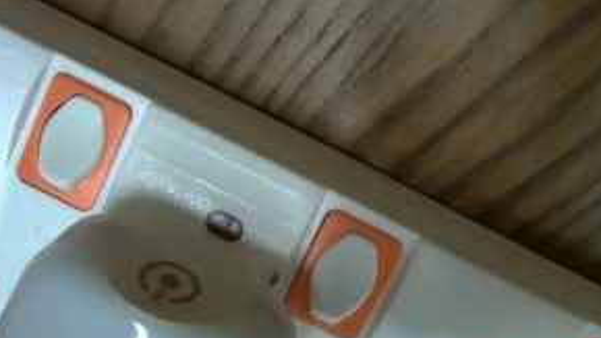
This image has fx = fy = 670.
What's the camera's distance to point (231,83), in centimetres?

Roughly 13.9 centimetres.

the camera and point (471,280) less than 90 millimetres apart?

No

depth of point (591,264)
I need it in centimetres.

About 13.2 centimetres from the camera.

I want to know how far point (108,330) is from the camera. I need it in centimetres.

Looks like 9.7 centimetres.

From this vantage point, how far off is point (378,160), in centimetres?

It's about 13.7 centimetres away.

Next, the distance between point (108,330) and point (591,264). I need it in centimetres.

About 9.4 centimetres apart.

